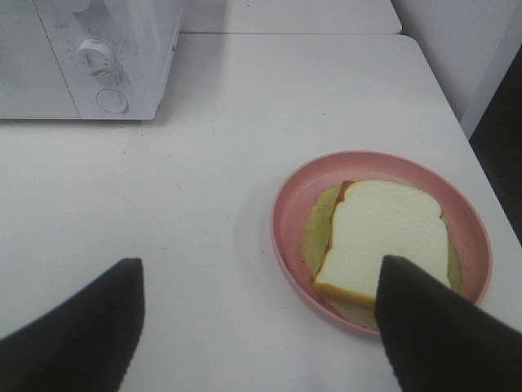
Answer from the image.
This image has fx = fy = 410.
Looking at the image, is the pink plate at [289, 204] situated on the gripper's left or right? right
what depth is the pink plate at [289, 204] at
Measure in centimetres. 43.4
